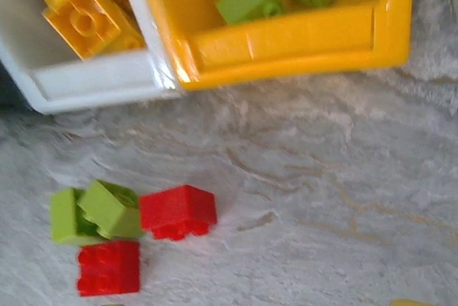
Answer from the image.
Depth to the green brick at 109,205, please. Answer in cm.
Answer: I'd say 20.4 centimeters.
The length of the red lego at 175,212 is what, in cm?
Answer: I'd guess 4.2 centimeters.
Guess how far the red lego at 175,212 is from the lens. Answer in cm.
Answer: Depth: 18.6 centimeters.
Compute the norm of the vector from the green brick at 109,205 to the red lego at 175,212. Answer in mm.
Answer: It's about 46 millimeters.
